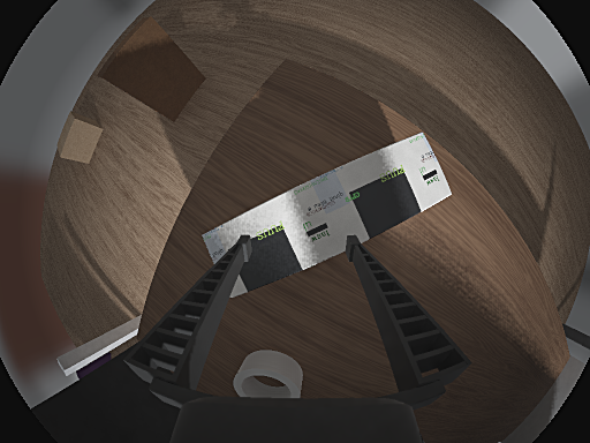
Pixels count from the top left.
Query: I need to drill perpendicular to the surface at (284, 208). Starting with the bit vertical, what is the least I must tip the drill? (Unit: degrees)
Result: 0
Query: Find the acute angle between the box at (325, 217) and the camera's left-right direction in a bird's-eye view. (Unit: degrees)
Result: 25
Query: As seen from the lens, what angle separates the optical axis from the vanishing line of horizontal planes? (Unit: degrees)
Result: 84
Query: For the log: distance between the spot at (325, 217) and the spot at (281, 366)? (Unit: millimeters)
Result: 224
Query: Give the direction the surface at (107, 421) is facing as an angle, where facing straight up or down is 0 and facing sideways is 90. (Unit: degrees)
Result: 90
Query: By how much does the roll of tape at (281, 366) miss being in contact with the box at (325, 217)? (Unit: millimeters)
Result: 127
